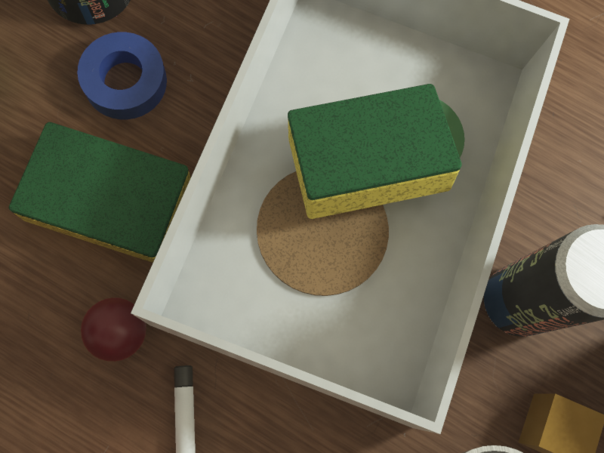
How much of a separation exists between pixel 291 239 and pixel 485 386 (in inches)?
6.88

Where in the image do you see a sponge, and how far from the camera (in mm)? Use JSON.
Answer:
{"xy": [372, 150], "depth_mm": 458}

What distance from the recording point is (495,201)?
468 mm

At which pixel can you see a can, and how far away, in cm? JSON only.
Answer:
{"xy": [550, 286], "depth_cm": 38.8}

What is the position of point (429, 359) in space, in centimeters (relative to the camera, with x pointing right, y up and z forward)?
(9.1, -9.5, 48.4)

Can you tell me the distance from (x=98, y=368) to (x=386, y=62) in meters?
0.32

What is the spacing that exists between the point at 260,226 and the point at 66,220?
135 mm

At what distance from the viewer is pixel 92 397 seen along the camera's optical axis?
0.47 meters

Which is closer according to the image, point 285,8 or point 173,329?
point 173,329

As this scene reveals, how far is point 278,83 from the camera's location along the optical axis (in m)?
0.53

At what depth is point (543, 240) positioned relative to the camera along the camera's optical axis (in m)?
0.52

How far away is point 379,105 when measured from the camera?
0.47 m

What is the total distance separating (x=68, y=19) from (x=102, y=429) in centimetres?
31.0

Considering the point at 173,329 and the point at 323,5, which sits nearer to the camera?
the point at 173,329

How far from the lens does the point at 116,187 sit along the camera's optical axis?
0.48 meters

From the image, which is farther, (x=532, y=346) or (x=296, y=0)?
(x=296, y=0)

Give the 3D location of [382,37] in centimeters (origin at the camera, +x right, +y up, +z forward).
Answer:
(6.5, 15.2, 54.9)

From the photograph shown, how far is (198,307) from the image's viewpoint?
488 millimetres

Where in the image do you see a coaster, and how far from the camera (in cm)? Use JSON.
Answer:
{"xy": [318, 242], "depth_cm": 50.1}

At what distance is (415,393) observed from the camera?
0.48 meters
